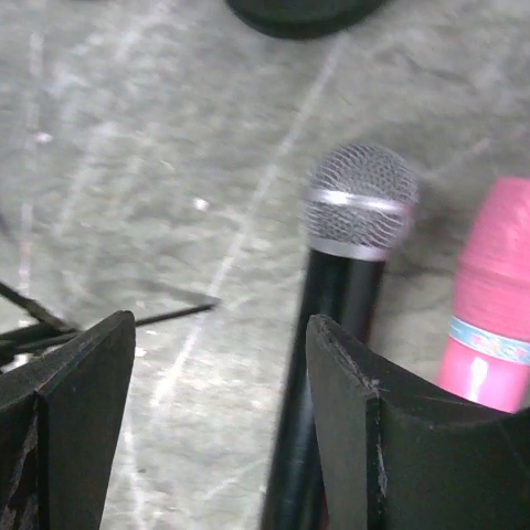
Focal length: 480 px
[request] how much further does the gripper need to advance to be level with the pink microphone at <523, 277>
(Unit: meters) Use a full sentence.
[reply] Projected onto the approach axis, the distance from the fingertips to the pink microphone at <523, 277> comes to 0.029 m.
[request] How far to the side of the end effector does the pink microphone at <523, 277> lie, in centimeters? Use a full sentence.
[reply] To line the gripper up with the pink microphone at <523, 277>, it needs to move 11.2 cm to the right.
